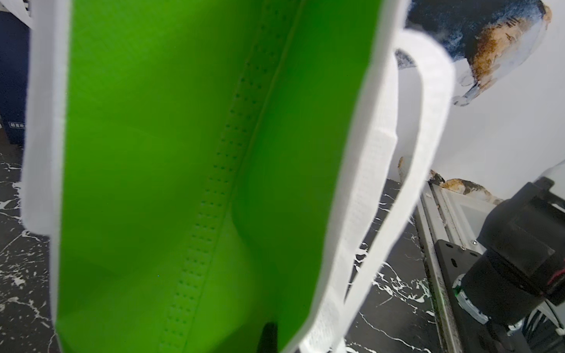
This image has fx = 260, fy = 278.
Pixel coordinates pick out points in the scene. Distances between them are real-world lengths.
The spot at 514,300 and the spot at 376,337 sit about 15 centimeters from each other.
Between the spot at 413,285 and the spot at 514,300, the more distant from the lens is the spot at 413,285.
The spot at 438,12 is at a depth of 45 centimeters.
The range from the camera to the spot at 459,0 is 43 centimeters.
Along the camera's viewing axis, the spot at 478,18 is 43 centimeters out.
The z-distance from the camera to the spot at 32,238 is 26 centimeters.
